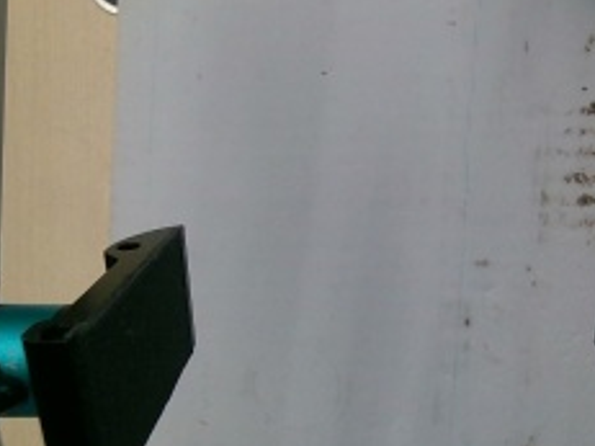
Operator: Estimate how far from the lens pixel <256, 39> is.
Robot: ~31.5 cm
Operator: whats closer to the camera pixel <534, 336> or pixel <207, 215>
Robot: Pixel <534, 336>
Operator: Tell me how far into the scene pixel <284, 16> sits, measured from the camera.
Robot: ~31.0 cm
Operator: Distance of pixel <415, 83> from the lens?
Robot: ~29.1 cm
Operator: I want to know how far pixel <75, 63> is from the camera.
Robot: ~37.1 cm
